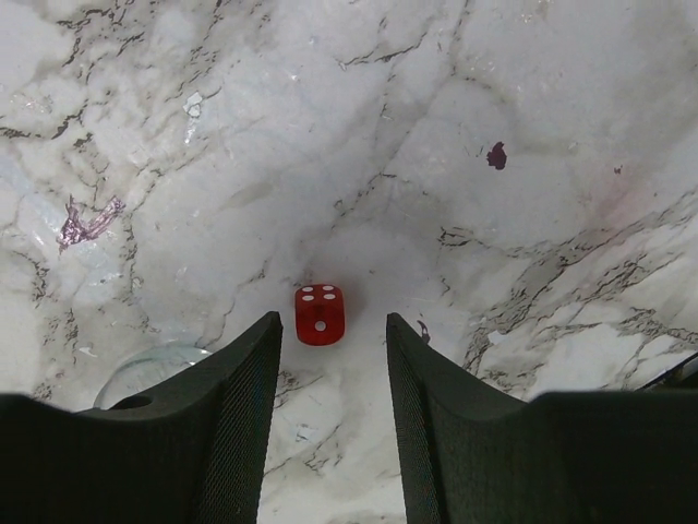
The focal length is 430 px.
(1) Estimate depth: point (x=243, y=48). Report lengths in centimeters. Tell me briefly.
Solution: The depth of point (x=243, y=48) is 13.4 cm.
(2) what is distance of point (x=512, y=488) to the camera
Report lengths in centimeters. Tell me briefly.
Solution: In camera coordinates, point (x=512, y=488) has a depth of 4.3 cm.
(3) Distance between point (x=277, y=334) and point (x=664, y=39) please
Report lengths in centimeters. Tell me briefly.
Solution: A straight line from point (x=277, y=334) to point (x=664, y=39) would be 16.8 cm long.
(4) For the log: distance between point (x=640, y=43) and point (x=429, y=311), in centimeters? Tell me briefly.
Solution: The vector from point (x=640, y=43) to point (x=429, y=311) has a length of 12.2 cm.
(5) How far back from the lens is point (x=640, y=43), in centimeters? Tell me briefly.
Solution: From the lens, point (x=640, y=43) is about 14.7 cm away.
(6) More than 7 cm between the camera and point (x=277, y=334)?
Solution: yes
